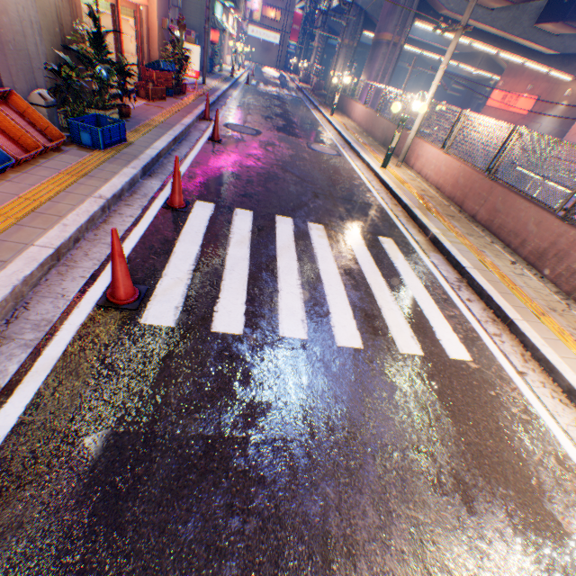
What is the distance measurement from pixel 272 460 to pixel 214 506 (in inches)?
19.8

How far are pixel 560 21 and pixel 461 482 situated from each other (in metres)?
28.4

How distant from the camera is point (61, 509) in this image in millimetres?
1778

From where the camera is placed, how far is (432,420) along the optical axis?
2914 mm

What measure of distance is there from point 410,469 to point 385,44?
2659 cm

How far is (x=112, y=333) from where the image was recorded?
2.81 m

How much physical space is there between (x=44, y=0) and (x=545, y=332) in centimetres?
1040

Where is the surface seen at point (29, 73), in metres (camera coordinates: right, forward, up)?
(-4.73, 5.26, 3.92)

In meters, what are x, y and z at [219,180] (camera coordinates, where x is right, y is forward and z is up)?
(-1.54, 6.46, 2.41)

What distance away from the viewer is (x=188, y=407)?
8.01 ft

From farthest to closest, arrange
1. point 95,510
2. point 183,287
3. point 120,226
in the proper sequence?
point 120,226
point 183,287
point 95,510

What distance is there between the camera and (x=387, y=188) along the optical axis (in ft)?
29.2

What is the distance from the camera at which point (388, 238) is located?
245 inches

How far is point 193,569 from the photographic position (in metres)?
1.72

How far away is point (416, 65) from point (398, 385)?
2609 inches

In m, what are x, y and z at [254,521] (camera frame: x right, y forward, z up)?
(-0.23, 1.96, -1.59)

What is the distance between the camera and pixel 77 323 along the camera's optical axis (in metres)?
2.81

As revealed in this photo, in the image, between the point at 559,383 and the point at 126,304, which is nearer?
the point at 126,304

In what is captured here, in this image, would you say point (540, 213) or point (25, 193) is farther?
point (540, 213)

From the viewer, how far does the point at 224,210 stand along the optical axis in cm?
540

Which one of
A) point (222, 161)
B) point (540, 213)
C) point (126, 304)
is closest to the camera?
point (126, 304)

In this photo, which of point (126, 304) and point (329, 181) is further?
point (329, 181)

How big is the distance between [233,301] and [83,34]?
7.18m
